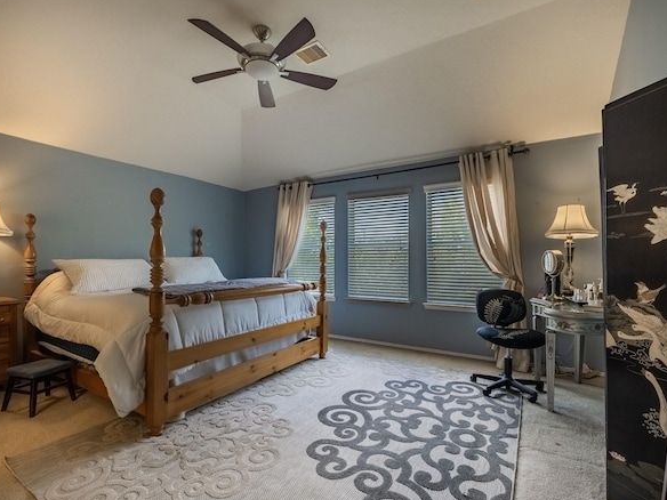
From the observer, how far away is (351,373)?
124 inches

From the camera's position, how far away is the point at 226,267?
532cm

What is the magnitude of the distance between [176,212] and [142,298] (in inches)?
102

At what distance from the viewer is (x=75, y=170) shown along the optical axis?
3577mm

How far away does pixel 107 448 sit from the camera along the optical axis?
191cm

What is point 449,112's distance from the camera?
3349 millimetres

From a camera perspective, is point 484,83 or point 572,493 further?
point 484,83

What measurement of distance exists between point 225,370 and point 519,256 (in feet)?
10.1

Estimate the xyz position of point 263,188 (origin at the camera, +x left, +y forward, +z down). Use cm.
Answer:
(120, 541, -104)

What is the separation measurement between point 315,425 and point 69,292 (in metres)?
2.55

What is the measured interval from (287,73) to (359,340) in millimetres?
3358

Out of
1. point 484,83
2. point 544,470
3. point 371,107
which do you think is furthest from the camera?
point 371,107

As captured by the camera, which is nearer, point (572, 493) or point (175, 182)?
point (572, 493)

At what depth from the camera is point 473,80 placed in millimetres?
3011

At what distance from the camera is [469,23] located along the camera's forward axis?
8.37 feet

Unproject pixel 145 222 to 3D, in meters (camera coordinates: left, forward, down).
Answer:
(2.47, 4.18, -0.37)

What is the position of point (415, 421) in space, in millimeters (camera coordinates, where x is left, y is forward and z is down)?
(-569, 2205, 1198)

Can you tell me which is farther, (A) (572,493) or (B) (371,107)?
(B) (371,107)

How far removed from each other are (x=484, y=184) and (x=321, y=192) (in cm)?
227

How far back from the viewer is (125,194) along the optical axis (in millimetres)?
4000

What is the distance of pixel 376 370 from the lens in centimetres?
323

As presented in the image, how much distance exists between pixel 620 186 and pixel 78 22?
3774 mm

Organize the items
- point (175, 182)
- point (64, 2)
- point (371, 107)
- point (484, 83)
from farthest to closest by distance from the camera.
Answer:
point (175, 182) → point (371, 107) → point (484, 83) → point (64, 2)
